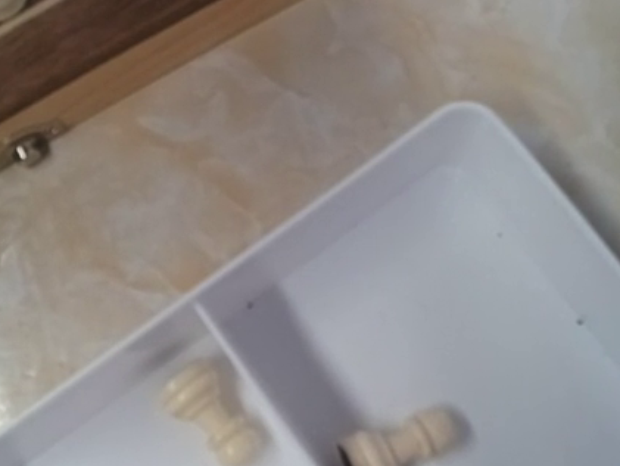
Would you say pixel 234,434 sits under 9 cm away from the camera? no
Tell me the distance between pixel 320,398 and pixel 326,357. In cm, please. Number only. 1.1
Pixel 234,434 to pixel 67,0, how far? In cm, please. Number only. 12.5
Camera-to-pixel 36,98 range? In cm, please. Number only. 19.2
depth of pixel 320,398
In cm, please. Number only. 19.0
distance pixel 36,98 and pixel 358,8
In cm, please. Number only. 9.8
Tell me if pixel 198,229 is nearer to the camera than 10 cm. no
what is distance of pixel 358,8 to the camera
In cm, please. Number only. 22.2
